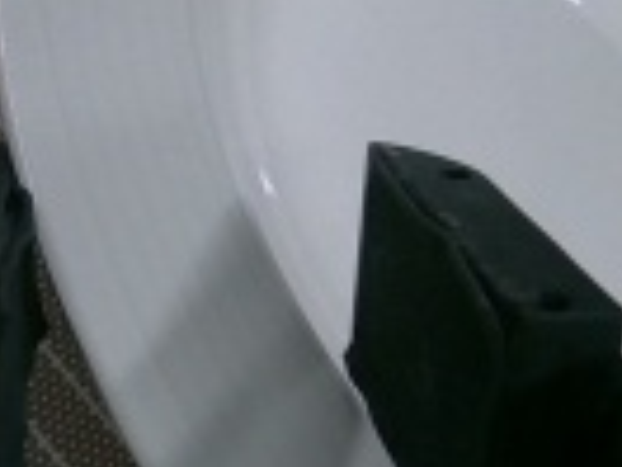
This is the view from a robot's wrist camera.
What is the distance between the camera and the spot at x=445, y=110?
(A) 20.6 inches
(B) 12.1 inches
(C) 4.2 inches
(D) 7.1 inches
D

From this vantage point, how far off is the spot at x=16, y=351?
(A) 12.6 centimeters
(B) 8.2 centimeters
B

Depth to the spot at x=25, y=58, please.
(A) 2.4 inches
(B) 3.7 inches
B

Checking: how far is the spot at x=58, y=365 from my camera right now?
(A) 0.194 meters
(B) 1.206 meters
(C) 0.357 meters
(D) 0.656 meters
A

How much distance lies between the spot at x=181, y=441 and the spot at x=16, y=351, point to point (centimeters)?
1.7 centimeters

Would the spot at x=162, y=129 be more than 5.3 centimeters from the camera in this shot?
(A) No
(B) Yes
B

